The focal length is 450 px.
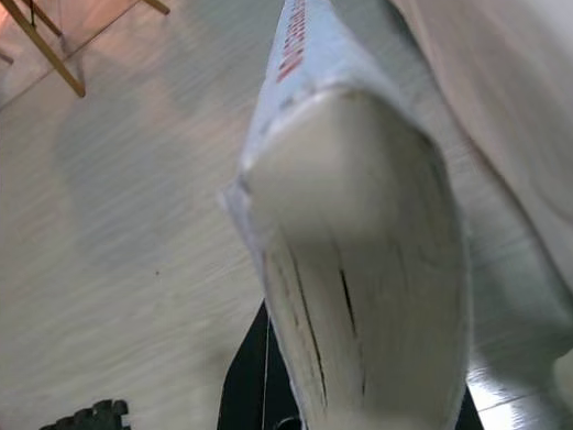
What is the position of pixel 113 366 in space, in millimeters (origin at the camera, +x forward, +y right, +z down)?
(931, -361, 317)

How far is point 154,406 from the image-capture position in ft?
2.825

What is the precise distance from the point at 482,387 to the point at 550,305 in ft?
0.466

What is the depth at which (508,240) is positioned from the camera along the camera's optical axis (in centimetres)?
63.1

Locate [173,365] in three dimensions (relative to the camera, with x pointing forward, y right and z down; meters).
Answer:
(0.875, -0.223, 0.296)

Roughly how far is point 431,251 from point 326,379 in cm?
2.2

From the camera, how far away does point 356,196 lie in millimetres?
52

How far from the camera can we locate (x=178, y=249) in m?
0.961

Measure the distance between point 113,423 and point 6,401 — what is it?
0.327 m

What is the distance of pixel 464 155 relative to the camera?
2.341 feet

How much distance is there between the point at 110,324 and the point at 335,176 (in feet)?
3.384

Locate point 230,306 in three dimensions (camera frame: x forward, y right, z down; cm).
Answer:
(86.4, -10.9, 17.7)

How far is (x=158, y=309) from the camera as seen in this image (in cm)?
93.3

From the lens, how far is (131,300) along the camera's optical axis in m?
0.972

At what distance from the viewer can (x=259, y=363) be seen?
0.071 meters

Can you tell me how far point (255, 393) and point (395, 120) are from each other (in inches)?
1.76

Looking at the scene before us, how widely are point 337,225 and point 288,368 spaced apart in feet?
0.070

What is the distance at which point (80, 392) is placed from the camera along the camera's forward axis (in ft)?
3.101
